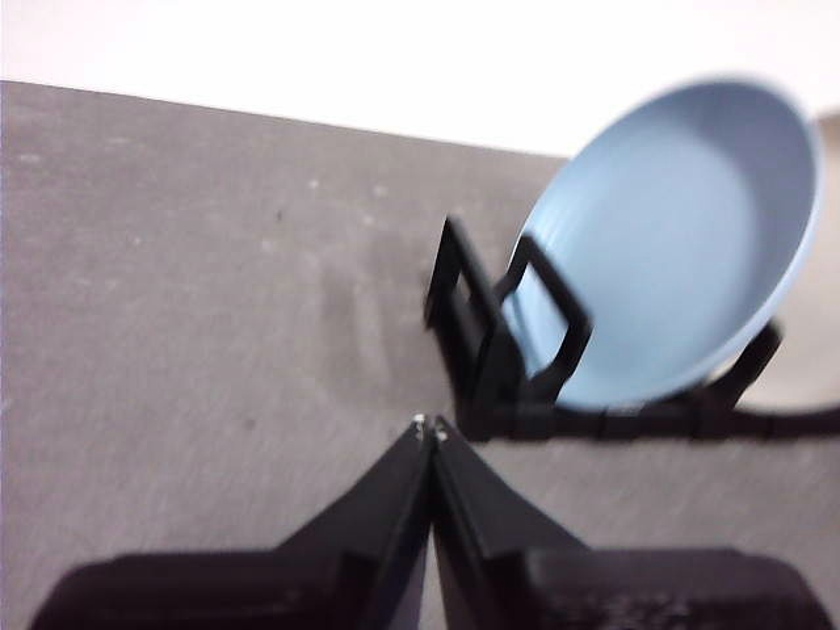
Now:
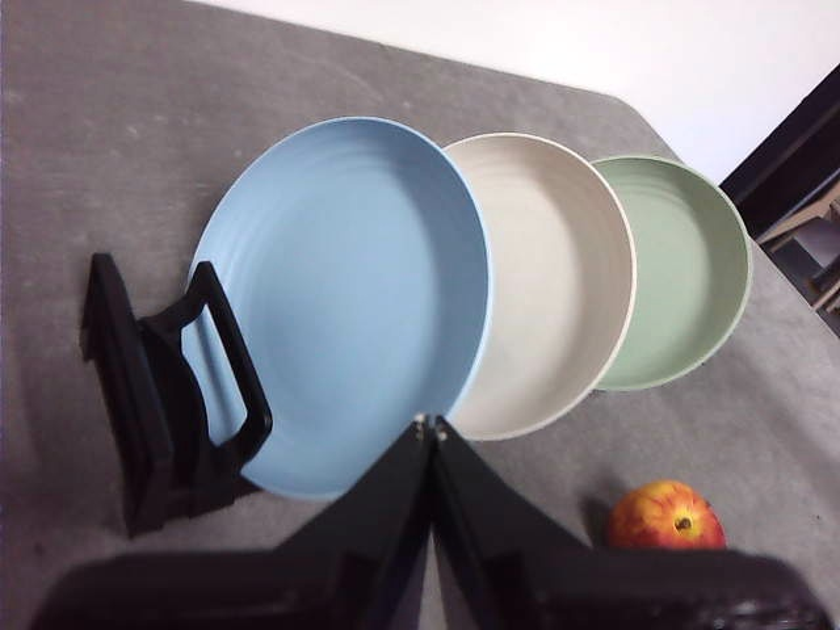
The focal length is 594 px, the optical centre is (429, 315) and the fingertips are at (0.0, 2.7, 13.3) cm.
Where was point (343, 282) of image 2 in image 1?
[652, 243]
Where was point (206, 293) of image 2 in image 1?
[529, 256]
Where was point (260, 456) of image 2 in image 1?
[577, 374]
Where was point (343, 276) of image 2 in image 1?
[652, 238]
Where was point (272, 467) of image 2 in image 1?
[583, 400]
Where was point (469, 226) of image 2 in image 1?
[796, 162]
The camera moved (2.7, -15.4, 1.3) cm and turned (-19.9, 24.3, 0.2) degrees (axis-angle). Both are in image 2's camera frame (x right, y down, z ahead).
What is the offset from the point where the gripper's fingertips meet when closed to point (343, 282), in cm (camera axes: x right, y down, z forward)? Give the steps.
In image 1: (652, 243)
Lens distortion: small
Without the rotation = (652, 243) rotated by (19.9, -24.3, -0.2) degrees = (396, 24)
Parallax in y = 24 - 282 = -258 px
Pixels from centre = 24 - 315 = -291 px
Depth = (focal length × move down - pixels from centre × move ahead) / parallax = (594 × (-15.4) - (-291) × 1.3) / (-258) = (-9147.6 - (-378.3)) / (-258) = -8769.3 / (-258) = 34.0 cm
Right of the camera = (x - centre x) × depth / focal length = (343 - 429) × 34.0 / 594 = -4.9 cm
Down from the camera = (y - centre y) × depth / focal length = (282 - 315) × 34.0 / 594 = -1.9 cm
Offset = (right, down, depth) - fingertips = (-4.9, -1.9, 34.0) - (0.0, 2.7, 13.3) = (-4.9, -4.6, 20.7) cm
Would closing now pinch that exact spot? no
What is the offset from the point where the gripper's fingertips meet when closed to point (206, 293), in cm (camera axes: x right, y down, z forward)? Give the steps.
In image 1: (529, 256)
Lens distortion: small
Without the rotation = (529, 256) rotated by (19.9, -24.3, -0.2) degrees = (266, 24)
Parallax in y = 24 - 293 = -269 px
Pixels from centre = 24 - 315 = -291 px
Depth = (focal length × move down - pixels from centre × move ahead) / parallax = (594 × (-15.4) - (-291) × 1.3) / (-269) = (-9147.6 - (-378.3)) / (-269) = -8769.3 / (-269) = 32.6 cm
Right of the camera = (x - centre x) × depth / focal length = (206 - 429) × 32.6 / 594 = -12.2 cm
Down from the camera = (y - centre y) × depth / focal length = (293 - 315) × 32.6 / 594 = -1.2 cm
Offset = (right, down, depth) - fingertips = (-12.2, -1.2, 32.6) - (0.0, 2.7, 13.3) = (-12.2, -3.9, 19.3) cm
Would closing now pinch that exact spot? no
